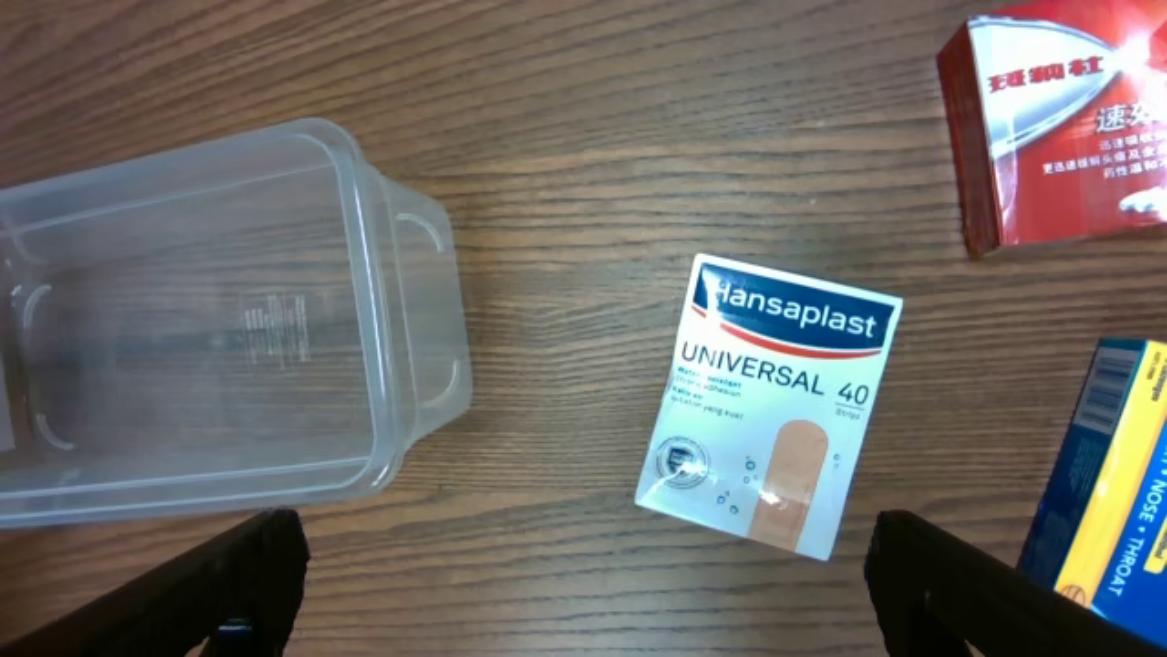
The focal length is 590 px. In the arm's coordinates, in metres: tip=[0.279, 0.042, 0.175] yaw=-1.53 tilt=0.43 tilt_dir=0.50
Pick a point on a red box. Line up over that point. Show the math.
Red box: at (1051, 64)
Spot straight below the gripper: (660, 384)
Gap right in the image ≈ 0.141 m
Gap up in the image ≈ 0.124 m
Image right, in the arm's axes = (cos(yaw), sin(yaw)) = (cos(-1.53), sin(-1.53)) = (0.041, -0.999)
Image up, in the arm's axes = (-sin(yaw), cos(yaw)) = (0.999, 0.041)
Move = gap right × image right + gap up × image up = 0.141 × (0.041, -0.999) + 0.124 × (0.999, 0.041) = (0.130, -0.136) m
New position = tip + move = (0.279, 0.042) + (0.130, -0.136) = (0.409, -0.094) m
Distance to move = √(0.130² + (-0.136)²) = 0.188 m
Already lined up (within 0.02 m)? 0.188 ≥ 0.02, so no
